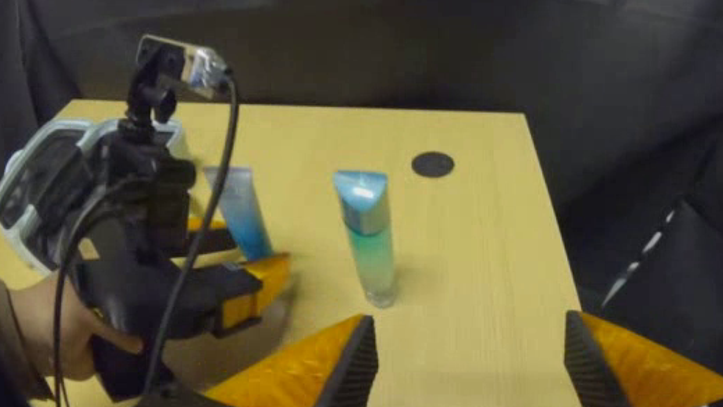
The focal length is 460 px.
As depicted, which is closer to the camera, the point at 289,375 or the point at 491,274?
the point at 289,375

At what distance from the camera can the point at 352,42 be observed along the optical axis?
611 mm

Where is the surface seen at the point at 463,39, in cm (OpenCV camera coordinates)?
(14.1, -26.7, 56.9)

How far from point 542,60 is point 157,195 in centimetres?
55.3

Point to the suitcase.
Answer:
(41, 178)

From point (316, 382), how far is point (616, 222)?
0.837 metres

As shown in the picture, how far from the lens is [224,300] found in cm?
28.7

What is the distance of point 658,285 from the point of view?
2.722 ft

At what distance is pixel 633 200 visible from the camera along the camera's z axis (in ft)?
2.362

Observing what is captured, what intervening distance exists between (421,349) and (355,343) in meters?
0.254

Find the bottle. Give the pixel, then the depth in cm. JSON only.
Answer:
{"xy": [371, 236], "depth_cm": 33.0}

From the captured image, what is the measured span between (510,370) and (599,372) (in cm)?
27.0

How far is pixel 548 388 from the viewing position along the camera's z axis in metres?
0.319

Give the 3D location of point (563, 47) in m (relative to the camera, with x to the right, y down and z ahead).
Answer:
(0.290, -0.255, 0.542)

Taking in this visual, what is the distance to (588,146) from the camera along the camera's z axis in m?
0.652

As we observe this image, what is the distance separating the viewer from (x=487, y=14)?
533 mm

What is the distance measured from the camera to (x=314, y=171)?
573mm

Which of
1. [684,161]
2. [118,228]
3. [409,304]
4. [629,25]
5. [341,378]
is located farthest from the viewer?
[684,161]

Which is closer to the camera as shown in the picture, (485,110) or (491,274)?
(491,274)
